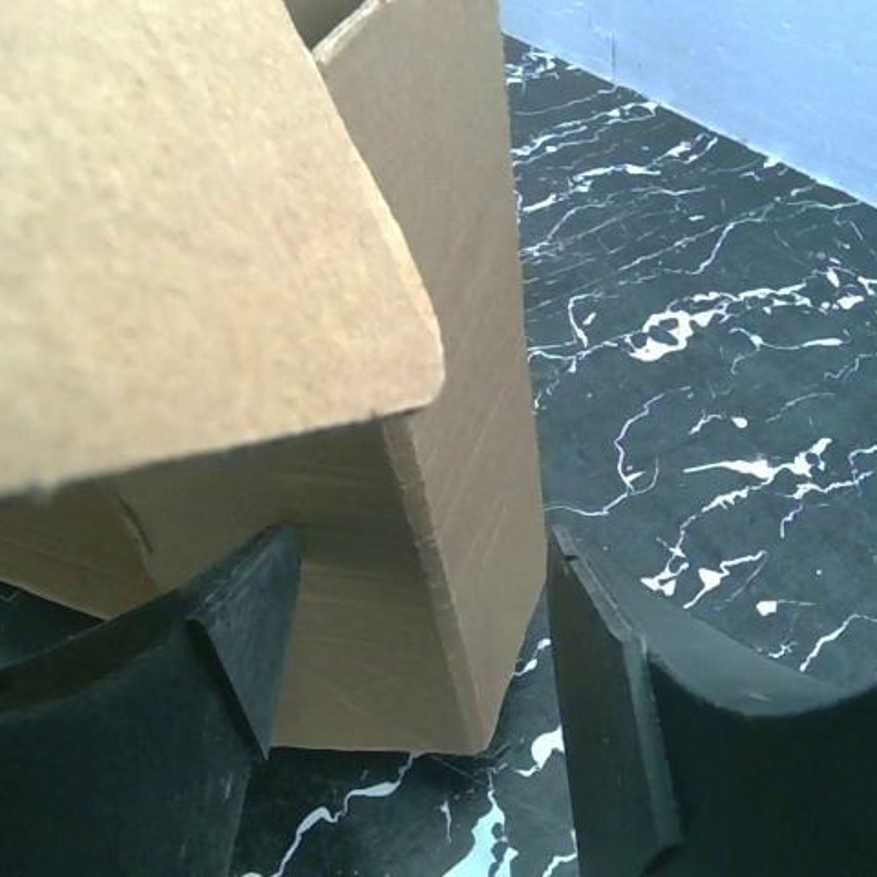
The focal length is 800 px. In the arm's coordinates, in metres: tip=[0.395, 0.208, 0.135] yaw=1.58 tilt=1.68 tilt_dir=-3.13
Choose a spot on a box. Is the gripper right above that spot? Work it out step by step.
Box: at (410, 497)
Spot straight below the gripper: (416, 540)
Offset right in the image ≈ 0.000 m
Offset up in the image ≈ 0.001 m
Image right, in the arm's axes = (cos(yaw), sin(yaw)) = (cos(1.58), sin(1.58)) = (-0.009, 1.000)
Image up, in the arm's axes = (-sin(yaw), cos(yaw)) = (-1.000, -0.009)
Move = offset right * image right + offset up * image up = 0.000 * (-0.009, 1.000) + 0.001 * (-1.000, -0.009) = (-0.001, 0.000) m
New position = tip + move = (0.395, 0.208) + (-0.001, 0.000) = (0.394, 0.208) m
Length of the move = sqrt((-0.001)^2 + 0.000^2) = 0.001 m
Lined up (within 0.02 m)? 0.001 < 0.02, so yes
